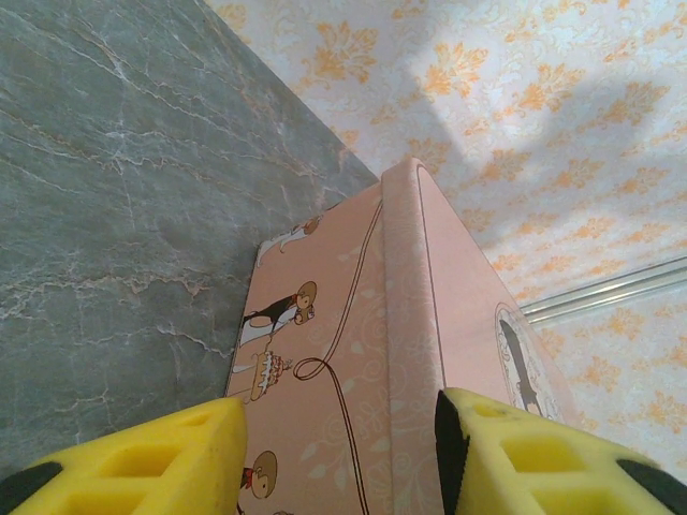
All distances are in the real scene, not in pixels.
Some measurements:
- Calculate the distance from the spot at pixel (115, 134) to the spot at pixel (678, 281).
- 814 mm
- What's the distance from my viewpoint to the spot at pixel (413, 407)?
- 108 mm
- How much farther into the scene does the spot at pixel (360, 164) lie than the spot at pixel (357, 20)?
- 68 mm
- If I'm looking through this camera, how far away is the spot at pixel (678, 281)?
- 668 mm
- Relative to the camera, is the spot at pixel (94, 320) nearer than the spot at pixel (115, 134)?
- yep
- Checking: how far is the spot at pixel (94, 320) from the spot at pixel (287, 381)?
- 62 mm
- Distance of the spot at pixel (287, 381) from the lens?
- 141 mm
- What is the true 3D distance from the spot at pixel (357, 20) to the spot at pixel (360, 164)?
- 111 mm
